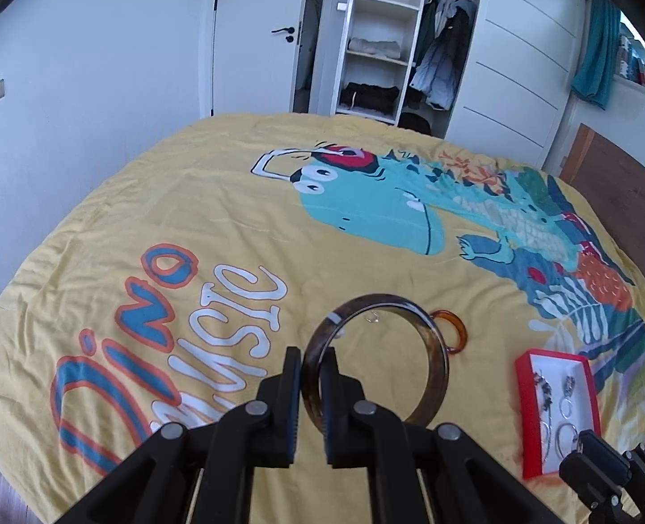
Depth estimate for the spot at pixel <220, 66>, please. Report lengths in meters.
Somewhere near 1.634 m.
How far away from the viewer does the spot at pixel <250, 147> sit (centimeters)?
Estimated at 75.2 cm.
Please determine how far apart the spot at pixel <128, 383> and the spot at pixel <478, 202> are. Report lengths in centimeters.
roughly 89.8 cm
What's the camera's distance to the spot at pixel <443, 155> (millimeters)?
It's 963 mm away.
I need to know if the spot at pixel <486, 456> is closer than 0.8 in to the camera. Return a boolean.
False
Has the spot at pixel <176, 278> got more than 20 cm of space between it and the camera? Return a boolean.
True
